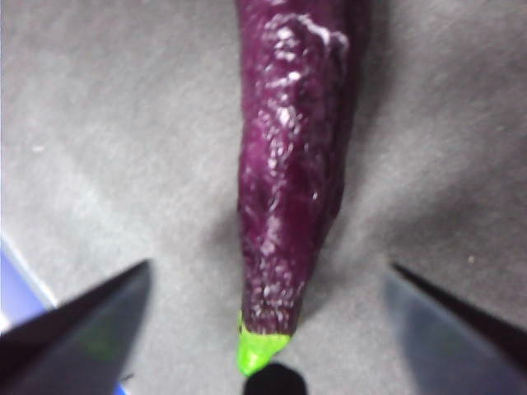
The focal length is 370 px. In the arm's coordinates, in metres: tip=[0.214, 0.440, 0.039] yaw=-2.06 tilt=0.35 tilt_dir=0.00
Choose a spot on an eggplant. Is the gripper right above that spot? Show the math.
Eggplant: pixel (292, 164)
Going straight down, the gripper lands at: (273, 285)
Gap right in the picture ≈ 0.007 m
Gap up in the picture ≈ 0.040 m
Picture right, in the arm's axes = (cos(yaw), sin(yaw)) = (cos(-2.06), sin(-2.06)) = (-0.470, -0.883)
Picture up, in the arm's axes = (-sin(yaw), cos(yaw)) = (0.883, -0.470)
Move = gap right · picture right + gap up · picture up = 0.007 · (-0.470, -0.883) + 0.040 · (0.883, -0.470) = (0.032, -0.025) m
Target = tip + move = (0.214, 0.440) + (0.032, -0.025) = (0.246, 0.415) m
Length of the move = √(0.032² + (-0.025)²) = 0.041 m
Lined up (within 0.02 m)? 0.041 ≥ 0.02, so no
